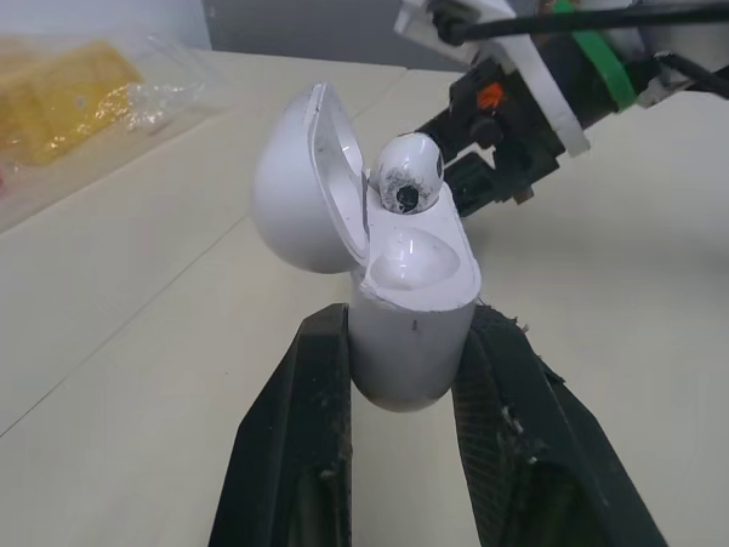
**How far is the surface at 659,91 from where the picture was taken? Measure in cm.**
~19.3 cm

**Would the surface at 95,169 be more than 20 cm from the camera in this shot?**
Yes

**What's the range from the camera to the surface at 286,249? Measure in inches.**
~2.9 in

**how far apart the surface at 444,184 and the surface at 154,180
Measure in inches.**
~13.9 in

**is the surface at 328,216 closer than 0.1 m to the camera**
Yes

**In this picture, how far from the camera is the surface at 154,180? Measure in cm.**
~38.2 cm

